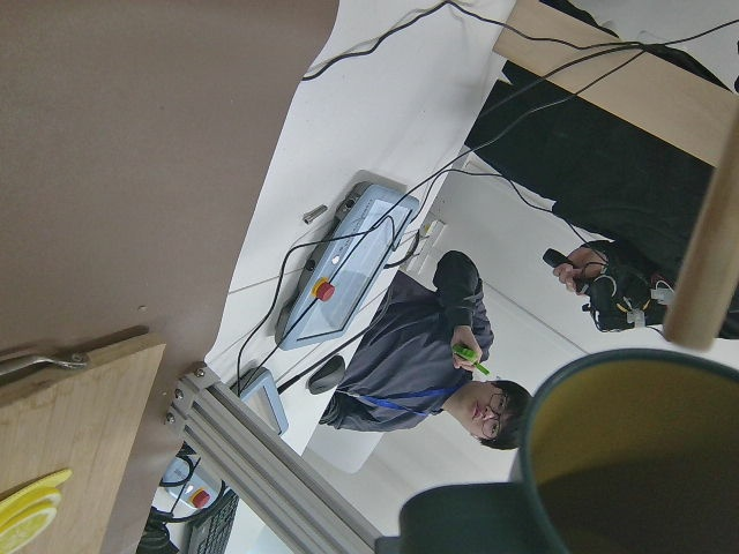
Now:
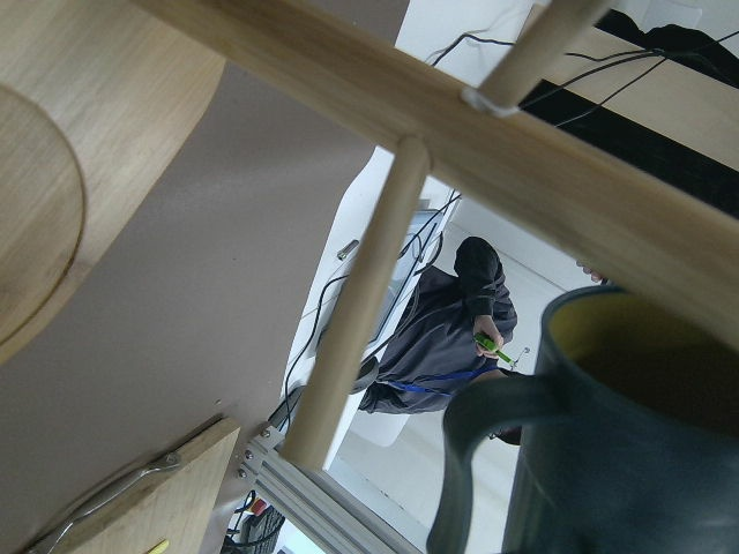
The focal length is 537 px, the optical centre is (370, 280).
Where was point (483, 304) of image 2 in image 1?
[463, 314]
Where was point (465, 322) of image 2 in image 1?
[443, 334]
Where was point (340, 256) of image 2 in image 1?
[306, 219]
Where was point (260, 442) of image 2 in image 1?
[192, 380]
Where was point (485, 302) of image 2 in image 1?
[465, 313]
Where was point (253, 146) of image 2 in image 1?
out of view
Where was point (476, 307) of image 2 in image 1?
[456, 318]
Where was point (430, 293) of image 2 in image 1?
[406, 304]
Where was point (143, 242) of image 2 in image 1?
[38, 24]
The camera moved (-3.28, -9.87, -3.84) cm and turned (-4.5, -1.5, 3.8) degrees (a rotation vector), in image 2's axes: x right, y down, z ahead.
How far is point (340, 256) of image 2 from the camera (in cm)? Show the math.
Match in image 1: (306, 219)
Lens distortion: small
Without the rotation = (306, 219) rotated by (4.5, 1.5, -3.8) degrees = (314, 180)
Shift in y = 180 − 256 = -76 px
Pixels from centre = 180 − 280 = -100 px
Depth = (focal length × move down − pixels from centre × move ahead) ÷ shift = (537 × (-9.87) − (-100) × (-3.84)) ÷ (-76) = (-5300.19 − 384) ÷ (-76) = -5684.19 ÷ (-76) = 74.8 cm
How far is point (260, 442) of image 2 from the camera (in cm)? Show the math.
Match in image 1: (192, 380)
Lens distortion: small
Without the rotation = (192, 380) rotated by (4.5, 1.5, -3.8) degrees = (215, 347)
Shift in y = 347 − 442 = -95 px
Pixels from centre = 347 − 280 = 67 px
Depth = (focal length × move down − pixels from centre × move ahead) ÷ shift = (537 × (-9.87) − 67 × (-3.84)) ÷ (-95) = (-5300.19 − (-257.28)) ÷ (-95) = -5042.91 ÷ (-95) = 53.1 cm
